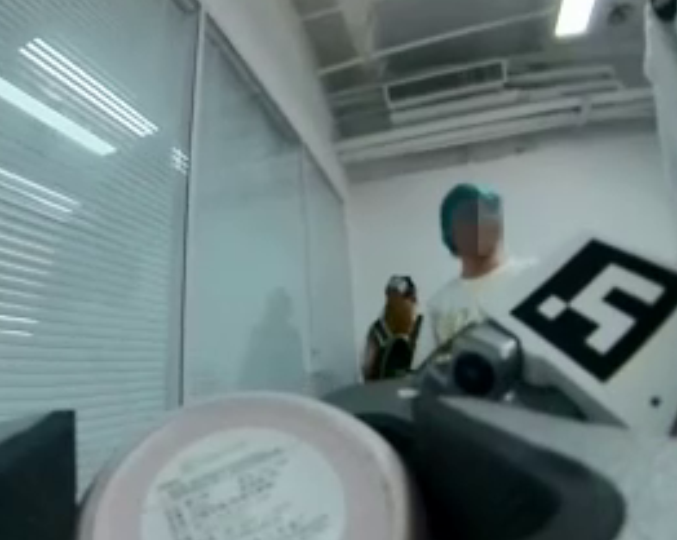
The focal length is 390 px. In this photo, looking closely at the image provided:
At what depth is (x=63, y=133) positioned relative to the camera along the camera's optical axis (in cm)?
64.3

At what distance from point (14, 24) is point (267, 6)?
6.426 ft

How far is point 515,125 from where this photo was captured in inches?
133.56

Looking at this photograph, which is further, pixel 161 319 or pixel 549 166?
pixel 549 166

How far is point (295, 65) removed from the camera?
100.21 inches

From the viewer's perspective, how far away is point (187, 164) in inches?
44.20

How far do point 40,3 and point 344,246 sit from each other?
292.5 cm

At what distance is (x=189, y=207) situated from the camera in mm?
1113

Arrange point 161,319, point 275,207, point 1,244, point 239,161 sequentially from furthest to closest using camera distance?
point 275,207 > point 239,161 > point 161,319 > point 1,244

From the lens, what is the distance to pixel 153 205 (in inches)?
37.11

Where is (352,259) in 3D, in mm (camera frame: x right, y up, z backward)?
(135, 94, -3645)

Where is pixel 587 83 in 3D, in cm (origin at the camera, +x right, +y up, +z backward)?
(234.6, 158.3, -317.9)

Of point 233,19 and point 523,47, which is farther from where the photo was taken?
point 523,47

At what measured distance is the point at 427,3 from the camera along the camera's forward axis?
2810 millimetres

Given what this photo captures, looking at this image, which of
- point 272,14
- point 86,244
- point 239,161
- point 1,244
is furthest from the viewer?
point 272,14

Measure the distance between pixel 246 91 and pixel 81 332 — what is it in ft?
4.628

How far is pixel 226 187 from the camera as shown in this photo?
4.527ft

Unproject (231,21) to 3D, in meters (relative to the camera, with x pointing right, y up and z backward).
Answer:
(-0.447, 1.143, -1.518)

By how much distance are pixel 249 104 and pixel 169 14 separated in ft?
2.120

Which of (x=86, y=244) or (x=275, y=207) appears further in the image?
(x=275, y=207)

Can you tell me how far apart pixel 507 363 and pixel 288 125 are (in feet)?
7.470

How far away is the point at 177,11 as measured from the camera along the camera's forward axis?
3.602 ft

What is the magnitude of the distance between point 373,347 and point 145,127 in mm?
2067
